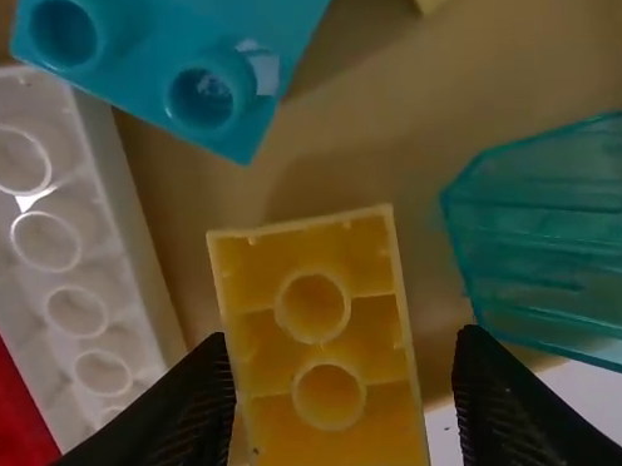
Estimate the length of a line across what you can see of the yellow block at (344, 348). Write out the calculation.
True size ≈ 3.0 cm
Opposite edges: (233, 366), (410, 339)
Size in the image = √((410 − 233)² + (366 − 339)²) = 179 px
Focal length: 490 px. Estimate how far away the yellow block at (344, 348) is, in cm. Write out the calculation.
Distance from the camera = focal length × true size ÷ size in the image = 490 × 3.0 ÷ 179 = 8.2 cm
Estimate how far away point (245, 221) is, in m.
0.099
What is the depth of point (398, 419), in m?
0.082
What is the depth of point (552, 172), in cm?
8.6
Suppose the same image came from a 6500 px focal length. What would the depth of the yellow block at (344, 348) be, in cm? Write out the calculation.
Distance from the camera = focal length × true size ÷ size in the image = 6500 × 3.0 ÷ 179 = 108.9 cm
